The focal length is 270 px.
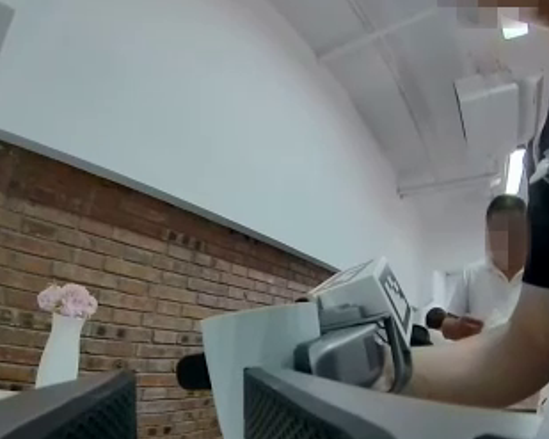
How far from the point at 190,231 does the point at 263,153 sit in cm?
52.9

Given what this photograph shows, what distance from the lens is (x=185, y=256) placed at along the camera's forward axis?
3.334 feet

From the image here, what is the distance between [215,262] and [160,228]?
30.2cm

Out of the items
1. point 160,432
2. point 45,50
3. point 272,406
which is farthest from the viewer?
point 160,432

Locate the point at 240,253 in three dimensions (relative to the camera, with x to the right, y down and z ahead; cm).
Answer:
(-15.7, 16.0, 126.5)

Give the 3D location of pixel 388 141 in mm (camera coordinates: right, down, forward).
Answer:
(1277, -865, 3017)

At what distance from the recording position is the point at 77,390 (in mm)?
66

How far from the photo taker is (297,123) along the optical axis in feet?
5.298

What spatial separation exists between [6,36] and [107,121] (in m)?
0.378

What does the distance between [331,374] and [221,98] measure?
120.0 cm

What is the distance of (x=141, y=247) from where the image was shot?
2.846 feet

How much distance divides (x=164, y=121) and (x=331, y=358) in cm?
95.2

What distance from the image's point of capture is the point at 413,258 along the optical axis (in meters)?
3.837

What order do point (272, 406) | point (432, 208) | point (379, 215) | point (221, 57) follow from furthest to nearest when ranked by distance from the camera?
1. point (432, 208)
2. point (379, 215)
3. point (221, 57)
4. point (272, 406)

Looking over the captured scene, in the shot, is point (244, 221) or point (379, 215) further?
point (379, 215)

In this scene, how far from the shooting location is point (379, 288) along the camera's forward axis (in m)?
0.201

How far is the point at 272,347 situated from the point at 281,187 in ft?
4.218

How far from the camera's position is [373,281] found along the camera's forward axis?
0.667 feet

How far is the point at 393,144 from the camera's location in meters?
3.078

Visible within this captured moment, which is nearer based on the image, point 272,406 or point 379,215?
point 272,406

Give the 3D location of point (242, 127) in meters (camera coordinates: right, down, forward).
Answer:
(-0.133, -0.423, 1.206)

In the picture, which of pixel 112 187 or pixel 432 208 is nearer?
pixel 112 187

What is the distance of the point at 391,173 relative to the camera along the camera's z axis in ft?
10.963
